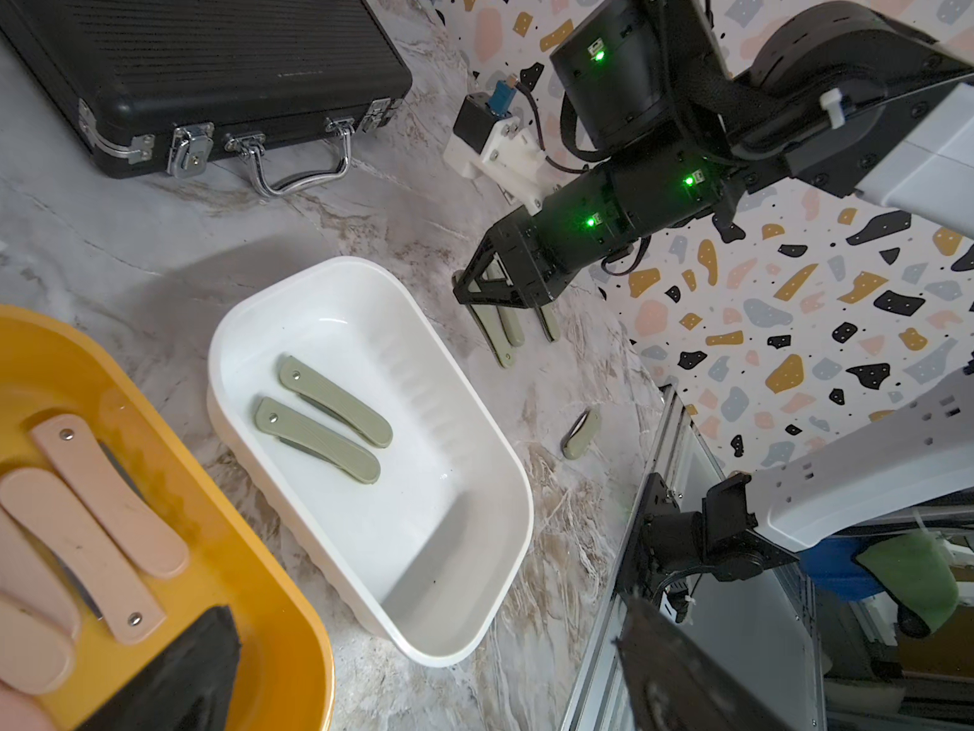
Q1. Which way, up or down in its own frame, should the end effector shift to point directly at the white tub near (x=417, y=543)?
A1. Down.

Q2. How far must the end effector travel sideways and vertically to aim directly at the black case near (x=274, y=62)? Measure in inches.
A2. Left 4.5 inches / up 5.7 inches.

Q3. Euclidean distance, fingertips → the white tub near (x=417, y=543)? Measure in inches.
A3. 9.7 inches.

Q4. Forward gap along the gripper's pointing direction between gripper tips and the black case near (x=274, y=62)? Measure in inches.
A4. 12.4 inches.

